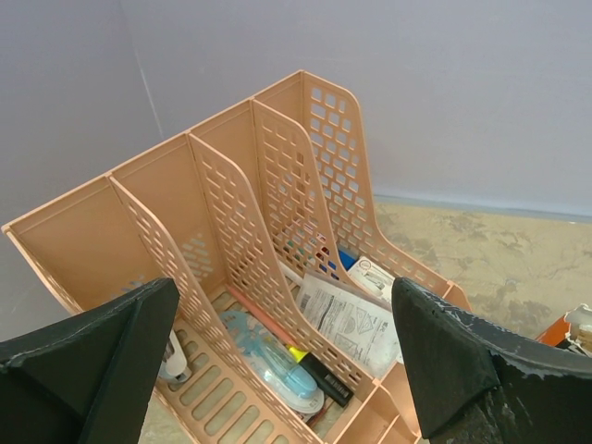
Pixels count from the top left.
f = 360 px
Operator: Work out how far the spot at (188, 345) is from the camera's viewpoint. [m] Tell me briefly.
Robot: 0.479 m from the camera.
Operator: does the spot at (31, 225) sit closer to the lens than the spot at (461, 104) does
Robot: yes
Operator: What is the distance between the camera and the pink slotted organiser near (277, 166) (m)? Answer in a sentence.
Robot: I'd say 0.413 m.
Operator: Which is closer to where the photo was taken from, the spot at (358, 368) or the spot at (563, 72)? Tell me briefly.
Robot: The spot at (358, 368), it seems.
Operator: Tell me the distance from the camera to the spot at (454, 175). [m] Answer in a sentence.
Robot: It's roughly 0.632 m from the lens.
